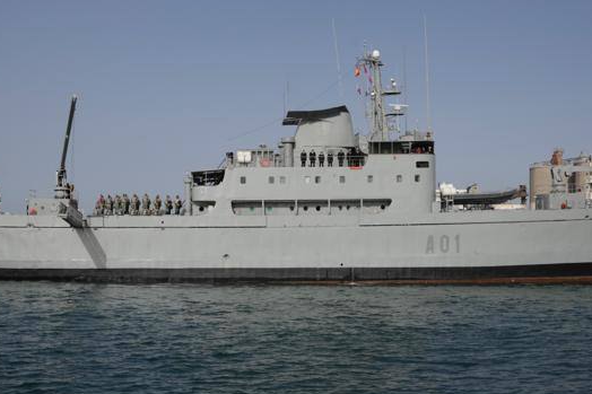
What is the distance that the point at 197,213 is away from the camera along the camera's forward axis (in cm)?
3333

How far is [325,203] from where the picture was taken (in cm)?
3281

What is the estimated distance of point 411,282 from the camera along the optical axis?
31061mm

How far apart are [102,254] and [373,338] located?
18.5m

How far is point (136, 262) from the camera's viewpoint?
31732 mm

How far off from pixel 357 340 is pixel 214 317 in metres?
5.89

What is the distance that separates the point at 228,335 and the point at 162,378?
518 centimetres

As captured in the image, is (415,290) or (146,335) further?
(415,290)

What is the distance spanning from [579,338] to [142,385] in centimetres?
1200

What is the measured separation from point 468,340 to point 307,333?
14.3 ft

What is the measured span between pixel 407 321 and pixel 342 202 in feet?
42.8

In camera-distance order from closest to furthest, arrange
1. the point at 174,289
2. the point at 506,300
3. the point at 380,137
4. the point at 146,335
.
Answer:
1. the point at 146,335
2. the point at 506,300
3. the point at 174,289
4. the point at 380,137

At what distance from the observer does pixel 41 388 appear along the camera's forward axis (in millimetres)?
11790

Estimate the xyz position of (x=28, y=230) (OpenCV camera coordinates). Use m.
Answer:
(-13.38, 1.71, 31.51)

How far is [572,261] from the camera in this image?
3073cm

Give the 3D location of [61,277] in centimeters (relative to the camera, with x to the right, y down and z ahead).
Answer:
(-1198, 411, 3212)

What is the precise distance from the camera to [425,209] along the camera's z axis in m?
33.0

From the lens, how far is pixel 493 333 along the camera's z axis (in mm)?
18329

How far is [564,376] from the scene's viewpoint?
44.6 ft

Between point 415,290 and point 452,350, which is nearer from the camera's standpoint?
point 452,350

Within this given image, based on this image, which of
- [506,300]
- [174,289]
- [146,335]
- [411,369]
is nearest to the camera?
[411,369]

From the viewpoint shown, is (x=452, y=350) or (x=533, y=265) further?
(x=533, y=265)

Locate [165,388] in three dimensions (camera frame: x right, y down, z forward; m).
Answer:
(-2.51, 3.69, 12.09)
